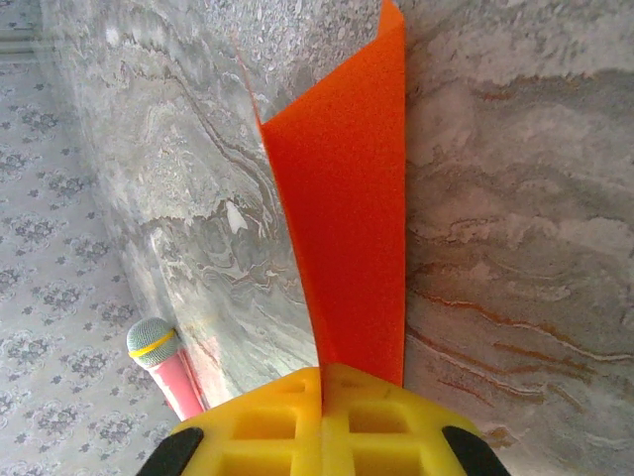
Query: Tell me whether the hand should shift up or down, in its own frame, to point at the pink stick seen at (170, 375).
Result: Down.
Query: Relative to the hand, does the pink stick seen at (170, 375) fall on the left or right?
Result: Left.
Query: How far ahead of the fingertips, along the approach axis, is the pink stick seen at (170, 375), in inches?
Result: Around 10.3 inches.
